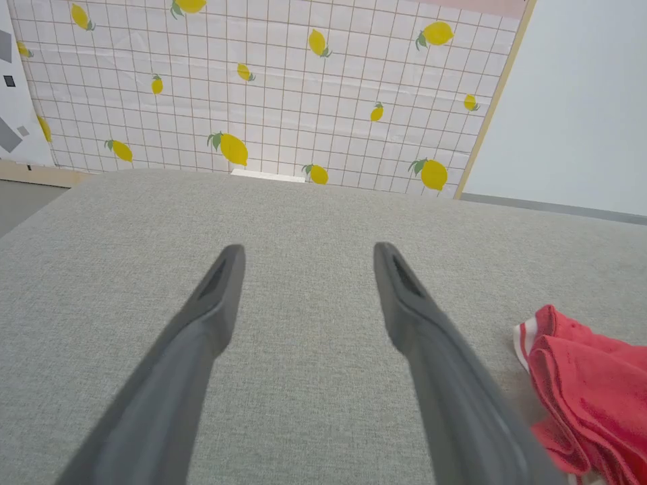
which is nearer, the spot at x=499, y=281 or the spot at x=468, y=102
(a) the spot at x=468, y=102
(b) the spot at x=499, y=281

b

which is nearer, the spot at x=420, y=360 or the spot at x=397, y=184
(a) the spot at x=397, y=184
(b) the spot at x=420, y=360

b

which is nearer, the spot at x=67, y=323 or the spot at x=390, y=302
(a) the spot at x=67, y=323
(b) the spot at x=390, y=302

b

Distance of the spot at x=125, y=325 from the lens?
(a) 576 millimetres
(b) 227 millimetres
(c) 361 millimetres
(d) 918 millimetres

b

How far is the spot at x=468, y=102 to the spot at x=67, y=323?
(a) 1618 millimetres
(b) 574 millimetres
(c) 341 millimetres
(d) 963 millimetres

d

